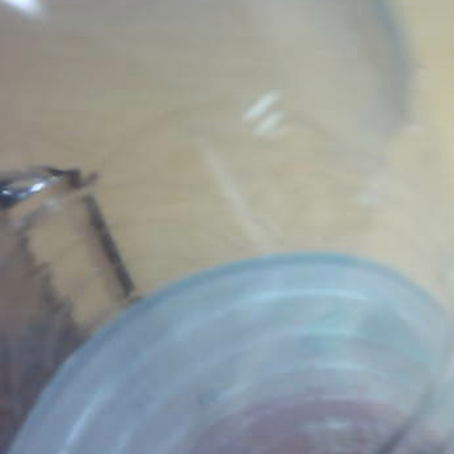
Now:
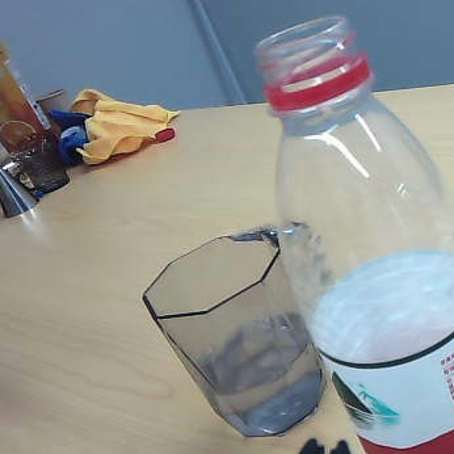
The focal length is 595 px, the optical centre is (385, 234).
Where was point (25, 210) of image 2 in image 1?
out of view
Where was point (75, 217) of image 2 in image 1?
out of view
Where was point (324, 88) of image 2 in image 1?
moved
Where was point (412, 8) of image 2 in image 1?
out of view
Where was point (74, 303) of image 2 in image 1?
out of view
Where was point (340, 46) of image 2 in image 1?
moved
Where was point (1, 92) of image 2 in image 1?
out of view
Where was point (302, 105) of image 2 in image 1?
moved
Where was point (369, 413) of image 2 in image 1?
moved
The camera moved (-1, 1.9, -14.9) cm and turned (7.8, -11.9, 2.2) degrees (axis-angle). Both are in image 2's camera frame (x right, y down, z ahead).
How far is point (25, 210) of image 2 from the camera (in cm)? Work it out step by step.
Match in image 1: out of view, so can't triangulate
Estimated depth ≈ 89.2 cm
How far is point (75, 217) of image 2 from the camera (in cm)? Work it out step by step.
Match in image 1: out of view, so can't triangulate
Estimated depth ≈ 80.9 cm
